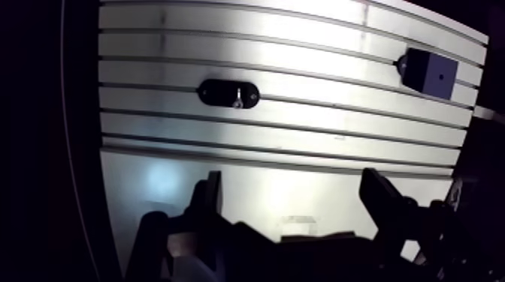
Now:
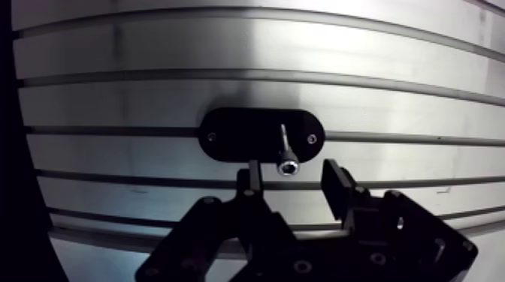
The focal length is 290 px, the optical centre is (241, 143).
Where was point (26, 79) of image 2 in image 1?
[104, 56]
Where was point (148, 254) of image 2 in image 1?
[162, 160]
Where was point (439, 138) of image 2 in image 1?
[334, 104]
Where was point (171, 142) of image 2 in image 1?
[184, 94]
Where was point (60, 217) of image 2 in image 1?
[108, 138]
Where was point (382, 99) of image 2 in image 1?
[294, 80]
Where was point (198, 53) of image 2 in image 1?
[202, 52]
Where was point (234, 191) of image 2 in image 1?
[215, 122]
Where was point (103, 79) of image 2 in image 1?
[151, 60]
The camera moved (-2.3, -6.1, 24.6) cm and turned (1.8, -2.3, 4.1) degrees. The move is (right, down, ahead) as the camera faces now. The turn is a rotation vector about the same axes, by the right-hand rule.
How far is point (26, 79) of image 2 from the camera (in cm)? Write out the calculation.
In image 1: (104, 56)
Lens distortion: too large to triangulate
Depth by eye ≈ 22.3 cm
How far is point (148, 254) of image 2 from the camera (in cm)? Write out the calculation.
In image 1: (162, 160)
Lens distortion: too large to triangulate
Depth by eye ≈ 27.8 cm
